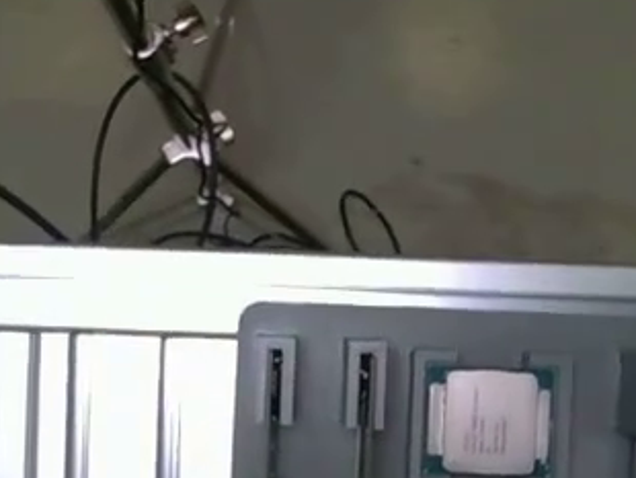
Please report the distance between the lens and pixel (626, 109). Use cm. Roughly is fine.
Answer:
126 cm
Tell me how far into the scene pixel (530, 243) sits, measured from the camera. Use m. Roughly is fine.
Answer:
1.22 m
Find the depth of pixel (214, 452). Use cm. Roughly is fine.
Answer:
34 cm
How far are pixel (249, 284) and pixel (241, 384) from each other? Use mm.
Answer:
43 mm
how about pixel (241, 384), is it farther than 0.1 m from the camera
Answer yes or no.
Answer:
yes
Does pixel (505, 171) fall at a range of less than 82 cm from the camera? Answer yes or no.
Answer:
no
